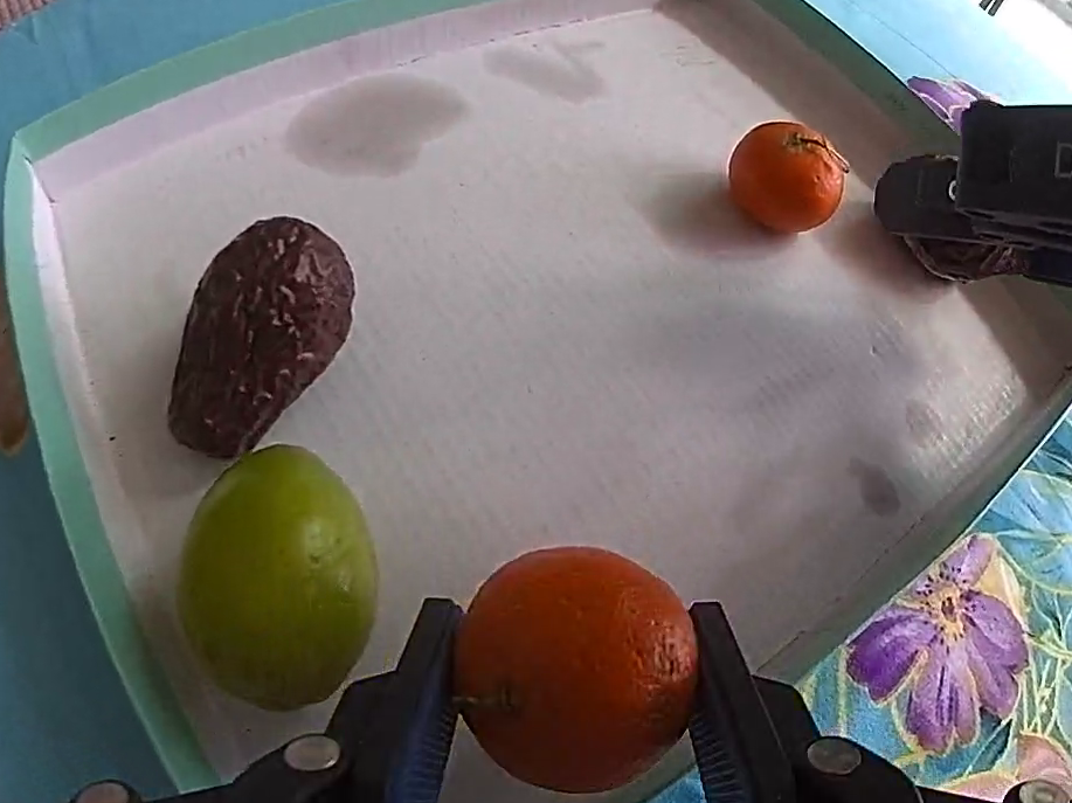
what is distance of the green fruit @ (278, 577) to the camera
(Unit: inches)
About 4.5 in.

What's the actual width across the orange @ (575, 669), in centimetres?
Probably around 3.7 cm.

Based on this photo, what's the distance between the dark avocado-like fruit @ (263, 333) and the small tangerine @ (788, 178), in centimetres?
15.0 cm or so.

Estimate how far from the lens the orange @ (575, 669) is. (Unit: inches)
That's 3.8 in.

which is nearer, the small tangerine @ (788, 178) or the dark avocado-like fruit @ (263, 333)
The dark avocado-like fruit is nearer.

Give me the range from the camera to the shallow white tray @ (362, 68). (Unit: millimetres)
Somewhere near 221 mm.

